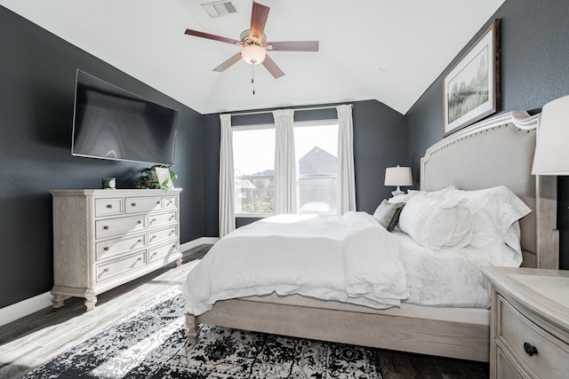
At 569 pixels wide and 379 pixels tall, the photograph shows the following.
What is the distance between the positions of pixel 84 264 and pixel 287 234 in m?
1.95

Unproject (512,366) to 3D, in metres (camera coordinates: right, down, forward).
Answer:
(0.93, 0.72, 0.99)

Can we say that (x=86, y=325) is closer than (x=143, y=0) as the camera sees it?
Yes

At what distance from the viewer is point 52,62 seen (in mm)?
2396

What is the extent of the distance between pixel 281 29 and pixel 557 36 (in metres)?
2.86

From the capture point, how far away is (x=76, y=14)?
2400 mm

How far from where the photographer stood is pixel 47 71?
2.35 meters

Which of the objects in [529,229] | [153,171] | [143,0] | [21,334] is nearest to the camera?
[529,229]

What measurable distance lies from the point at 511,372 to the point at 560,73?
148 cm

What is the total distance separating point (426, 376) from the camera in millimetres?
1420

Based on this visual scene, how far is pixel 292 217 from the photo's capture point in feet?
9.21

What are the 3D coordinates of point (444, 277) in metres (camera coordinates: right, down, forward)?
(0.92, 0.50, 1.40)

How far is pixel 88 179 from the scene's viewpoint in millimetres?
2721

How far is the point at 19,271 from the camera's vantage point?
2141mm

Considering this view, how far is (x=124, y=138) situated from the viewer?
9.33ft

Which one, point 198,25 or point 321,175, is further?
point 321,175

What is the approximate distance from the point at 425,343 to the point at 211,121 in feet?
16.0

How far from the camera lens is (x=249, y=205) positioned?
501 cm

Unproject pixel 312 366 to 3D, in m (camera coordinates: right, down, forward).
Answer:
(0.18, 1.11, 1.53)

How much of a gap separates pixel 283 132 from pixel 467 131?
3.04 m

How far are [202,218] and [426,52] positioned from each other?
14.7 feet

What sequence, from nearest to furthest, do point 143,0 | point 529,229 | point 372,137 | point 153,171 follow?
point 529,229, point 143,0, point 153,171, point 372,137

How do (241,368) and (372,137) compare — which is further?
(372,137)
